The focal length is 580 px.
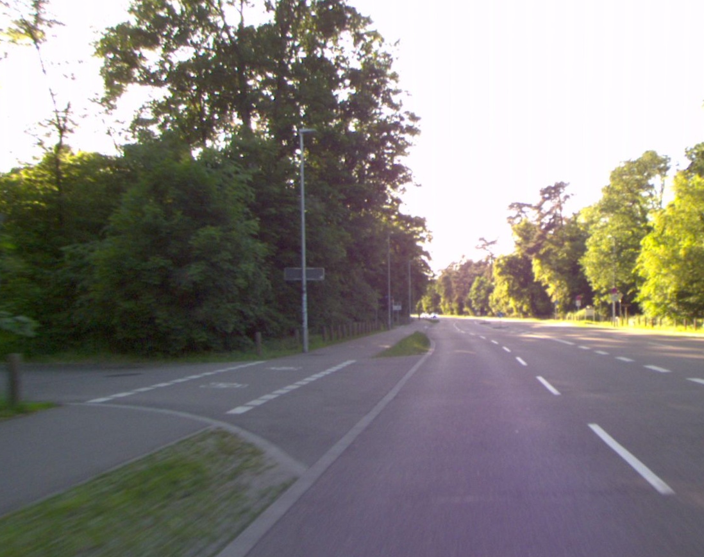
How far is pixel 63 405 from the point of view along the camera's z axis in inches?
452

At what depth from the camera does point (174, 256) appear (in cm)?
1939

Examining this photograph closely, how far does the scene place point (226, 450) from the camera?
7.54 metres

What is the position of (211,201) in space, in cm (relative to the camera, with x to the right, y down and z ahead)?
(-419, -239, 2038)

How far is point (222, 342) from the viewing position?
2174 centimetres

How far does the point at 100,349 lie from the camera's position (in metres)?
20.8

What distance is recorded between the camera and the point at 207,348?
21342mm

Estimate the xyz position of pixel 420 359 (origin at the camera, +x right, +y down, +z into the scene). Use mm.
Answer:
(2523, 2854, 20127)

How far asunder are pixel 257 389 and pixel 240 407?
2.45m

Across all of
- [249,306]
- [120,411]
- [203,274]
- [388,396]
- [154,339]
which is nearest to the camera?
[120,411]

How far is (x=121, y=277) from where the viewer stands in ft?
64.4

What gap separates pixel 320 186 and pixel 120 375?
50.4ft

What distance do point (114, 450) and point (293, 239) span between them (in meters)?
19.3

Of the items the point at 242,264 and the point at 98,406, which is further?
the point at 242,264

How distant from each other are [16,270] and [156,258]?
159 inches

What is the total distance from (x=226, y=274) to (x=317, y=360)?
4576 millimetres

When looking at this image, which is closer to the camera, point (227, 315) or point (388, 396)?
point (388, 396)

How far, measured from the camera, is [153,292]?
21445 mm

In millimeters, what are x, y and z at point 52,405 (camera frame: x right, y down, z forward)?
(-5008, 2280, 11436)

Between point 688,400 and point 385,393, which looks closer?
point 688,400

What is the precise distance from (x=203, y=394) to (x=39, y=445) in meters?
4.19

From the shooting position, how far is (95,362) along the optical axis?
66.1 feet

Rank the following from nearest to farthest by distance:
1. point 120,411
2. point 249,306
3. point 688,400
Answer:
point 688,400 < point 120,411 < point 249,306
